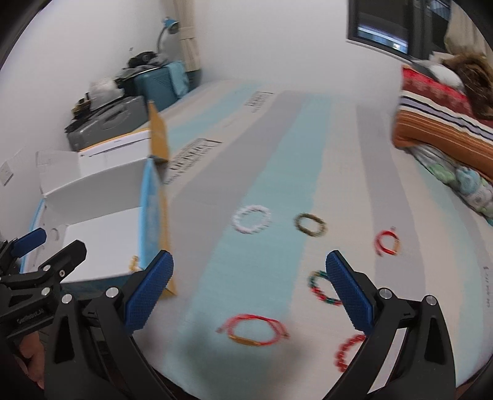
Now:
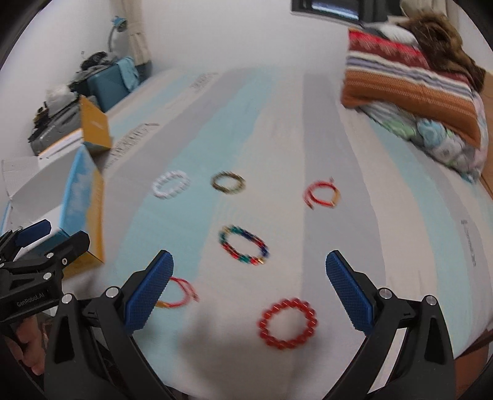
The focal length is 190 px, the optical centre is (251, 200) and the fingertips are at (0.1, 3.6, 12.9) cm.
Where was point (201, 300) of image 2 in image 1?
[291, 338]
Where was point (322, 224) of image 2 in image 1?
[387, 270]
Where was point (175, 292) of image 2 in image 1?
[265, 331]
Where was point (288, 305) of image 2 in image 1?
[360, 339]
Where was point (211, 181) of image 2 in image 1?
[294, 221]
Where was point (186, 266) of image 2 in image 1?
[278, 307]
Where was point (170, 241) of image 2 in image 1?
[260, 282]
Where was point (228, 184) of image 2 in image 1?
[311, 227]
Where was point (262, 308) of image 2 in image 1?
[339, 342]
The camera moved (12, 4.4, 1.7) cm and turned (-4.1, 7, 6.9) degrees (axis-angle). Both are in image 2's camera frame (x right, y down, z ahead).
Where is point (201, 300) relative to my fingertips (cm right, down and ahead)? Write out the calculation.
In image 1: (291, 338)
Lens distortion: too large to triangulate
Depth by eye ≈ 22.1 cm
Right of the camera ≈ -6.8 cm
Down from the camera ≈ 13.3 cm
Offset = (right, down, depth) - fingertips = (-6.8, 13.3, 22.1) - (0.1, 3.6, 12.9) = (-6.9, 9.7, 9.2) cm
Between the fingers? no
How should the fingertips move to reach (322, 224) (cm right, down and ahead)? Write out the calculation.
In image 1: (387, 270)
Lens distortion: too large to triangulate
Depth by eye ≈ 29.9 cm
Right of the camera ≈ 11.7 cm
Down from the camera ≈ 3.9 cm
Offset = (right, down, depth) - fingertips = (11.7, 3.9, 29.9) - (0.1, 3.6, 12.9) = (11.6, 0.3, 17.0) cm
Between the fingers? no
